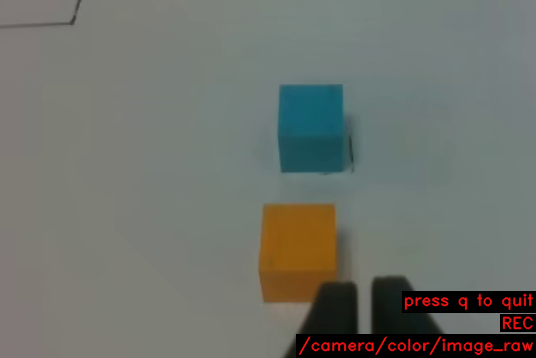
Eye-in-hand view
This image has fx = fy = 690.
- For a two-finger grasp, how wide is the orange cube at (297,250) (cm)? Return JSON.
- {"value_cm": 4.0}
